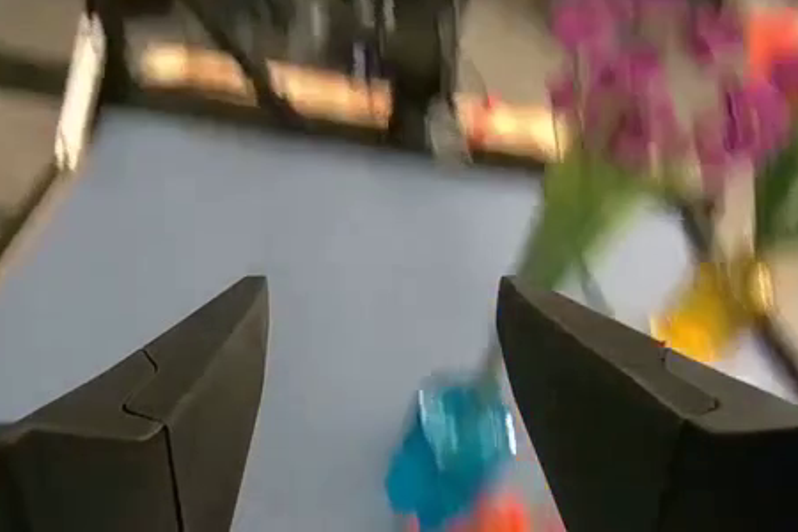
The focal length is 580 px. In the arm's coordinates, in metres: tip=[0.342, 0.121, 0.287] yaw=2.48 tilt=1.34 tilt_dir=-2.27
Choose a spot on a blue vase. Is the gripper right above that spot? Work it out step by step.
Blue vase: at (458, 444)
Spot straight below the gripper: below the picture
Gap right in the picture ≈ 0.090 m
Gap up in the picture ≈ 0.116 m
Picture right, in the arm's axes = (cos(yaw), sin(yaw)) = (cos(2.48), sin(2.48)) = (-0.789, 0.614)
Picture up, in the arm's axes = (-sin(yaw), cos(yaw)) = (-0.614, -0.789)
Move = gap right × picture right + gap up × picture up = 0.090 × (-0.789, 0.614) + 0.116 × (-0.614, -0.789) = (-0.142, -0.036) m
Goal = tip + move = (0.342, 0.121) + (-0.142, -0.036) = (0.200, 0.085) m
Length of the move = √((-0.142)² + (-0.036)²) = 0.146 m
Lined up (within 0.02 m)? 0.146 ≥ 0.02, so no
